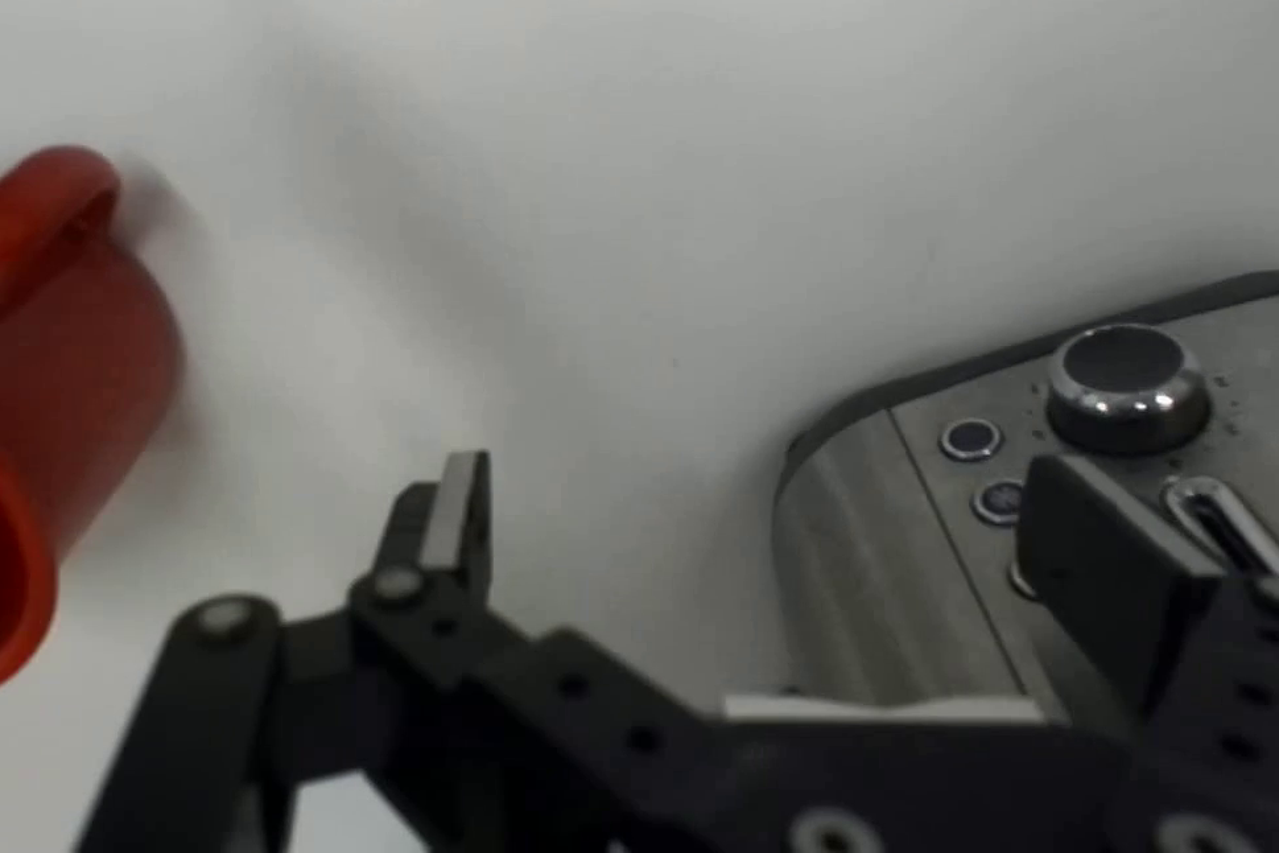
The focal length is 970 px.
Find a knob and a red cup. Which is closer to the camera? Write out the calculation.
Knob: pixel (1123, 388), depth ≈ 17.6 cm
Red cup: pixel (107, 340), depth ≈ 20.7 cm
Compare the depths: 17.6 < 20.7
Closer to the camera: knob
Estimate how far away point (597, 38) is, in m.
0.199
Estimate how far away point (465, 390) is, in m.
0.243
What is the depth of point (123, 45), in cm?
20.5
